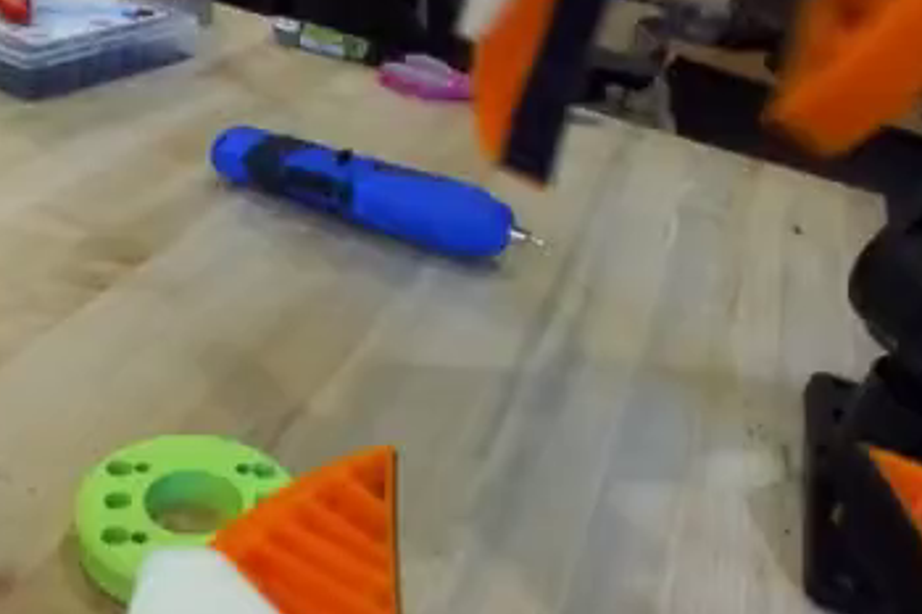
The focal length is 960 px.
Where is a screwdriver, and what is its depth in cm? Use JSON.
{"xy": [367, 191], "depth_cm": 60.9}
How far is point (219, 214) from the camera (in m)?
0.617
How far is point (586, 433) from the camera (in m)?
0.494
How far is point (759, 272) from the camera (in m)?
0.694
